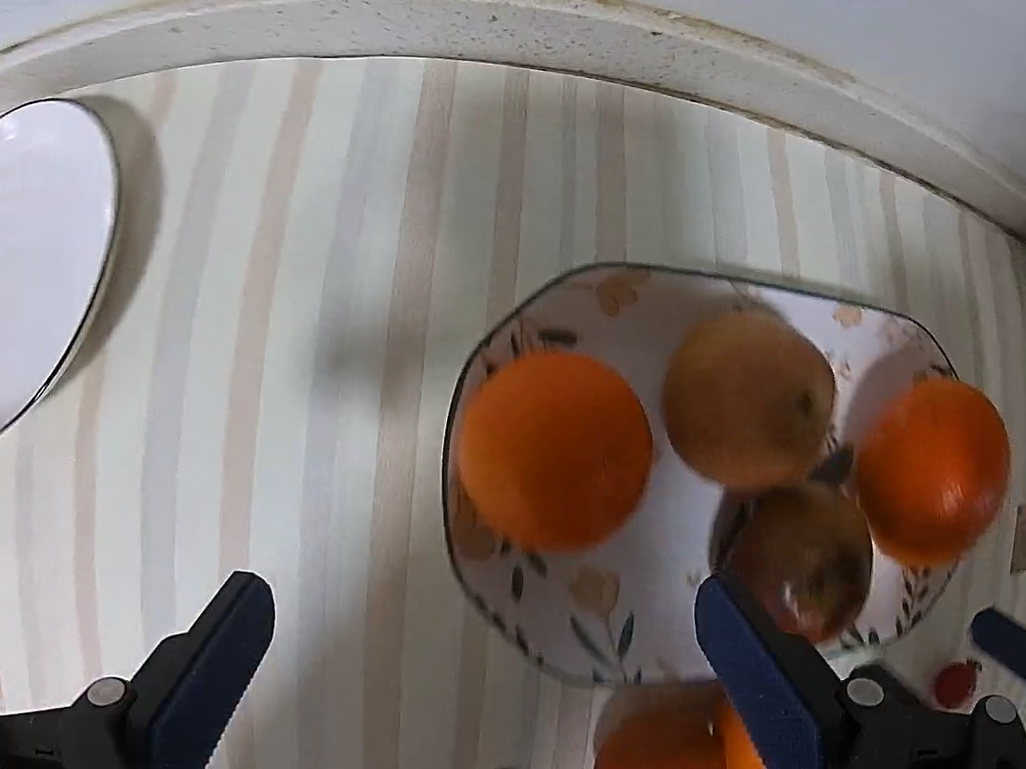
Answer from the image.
Direction in the image for moving the brown fruit at (749,394) to the floral plate at (604,613)? Answer up or down.
Down
Where the brown fruit at (749,394) is the reference, is the orange at (555,438) right or left of it in the photo?
Left
is the orange at (555,438) less than 2.6cm across
True or false?
False
Express, in the camera's frame, the shift needed to bring the floral plate at (604,613) to the location of the orange at (555,438): left/right, up/down, forward/back.
Left: 2.7cm, up: 7.0cm, back: 5.0cm
